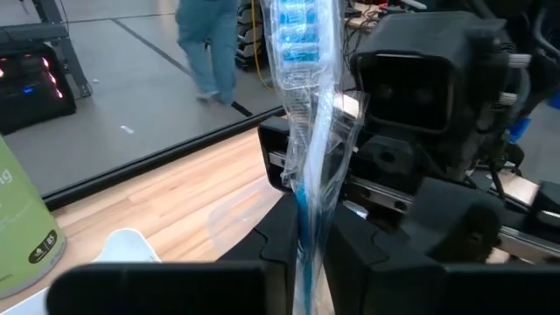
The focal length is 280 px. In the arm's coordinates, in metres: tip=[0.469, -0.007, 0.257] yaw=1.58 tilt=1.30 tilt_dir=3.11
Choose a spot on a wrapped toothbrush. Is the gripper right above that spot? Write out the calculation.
Wrapped toothbrush: at (307, 105)
Spot straight below the gripper: (308, 209)
Error right in the picture ~ -0.007 m
Error up in the picture ~ 0.010 m
Picture right, in the arm's axes = (cos(yaw), sin(yaw)) = (cos(1.58), sin(1.58)) = (-0.009, 1.000)
Picture up, in the arm's axes = (-sin(yaw), cos(yaw)) = (-1.000, -0.009)
Move = error right * picture right + error up * picture up = -0.007 * (-0.009, 1.000) + 0.010 * (-1.000, -0.009) = (-0.010, -0.007) m
Target = tip + move = (0.469, -0.007) + (-0.010, -0.007) = (0.459, -0.014) m
Length of the move = sqrt((-0.010)**2 + (-0.007)**2) = 0.012 m
Lined up (within 0.02 m)? 0.012 < 0.02, so yes
